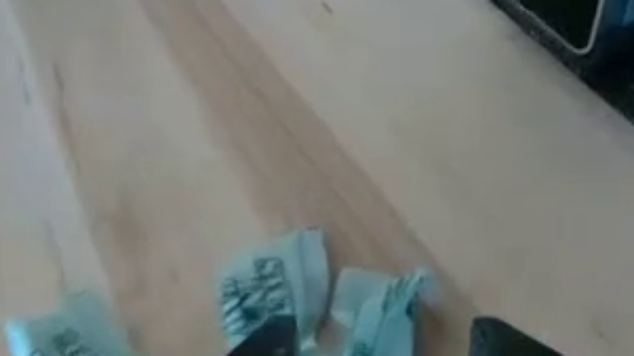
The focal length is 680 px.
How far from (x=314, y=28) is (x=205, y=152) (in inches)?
2.28

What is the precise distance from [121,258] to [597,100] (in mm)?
137

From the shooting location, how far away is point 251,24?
0.236 m

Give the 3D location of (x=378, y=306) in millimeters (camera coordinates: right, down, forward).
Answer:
(14, 30, 155)

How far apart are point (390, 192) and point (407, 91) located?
3.7 centimetres

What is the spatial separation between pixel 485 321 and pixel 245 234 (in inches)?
3.58

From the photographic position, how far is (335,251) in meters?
0.174

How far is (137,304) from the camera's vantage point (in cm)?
17.5

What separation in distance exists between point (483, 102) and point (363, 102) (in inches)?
1.36

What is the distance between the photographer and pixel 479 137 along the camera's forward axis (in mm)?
186

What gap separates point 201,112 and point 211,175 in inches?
1.04

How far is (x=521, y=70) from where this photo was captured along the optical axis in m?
0.199

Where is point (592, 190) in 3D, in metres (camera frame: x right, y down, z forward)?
(0.069, 0.003, 0.169)

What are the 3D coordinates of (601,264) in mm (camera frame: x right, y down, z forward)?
(66, 20, 156)

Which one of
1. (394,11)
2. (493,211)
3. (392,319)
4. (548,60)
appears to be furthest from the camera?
(394,11)

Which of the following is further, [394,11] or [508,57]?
[394,11]

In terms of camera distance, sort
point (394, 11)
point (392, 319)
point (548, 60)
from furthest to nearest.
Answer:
point (394, 11) > point (548, 60) > point (392, 319)

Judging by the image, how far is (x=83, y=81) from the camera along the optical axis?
0.236 meters

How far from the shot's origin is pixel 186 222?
18.9cm

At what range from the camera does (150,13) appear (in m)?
0.251

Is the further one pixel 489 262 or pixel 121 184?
pixel 121 184

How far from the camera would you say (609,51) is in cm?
17.8

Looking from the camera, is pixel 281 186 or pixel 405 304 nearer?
pixel 405 304
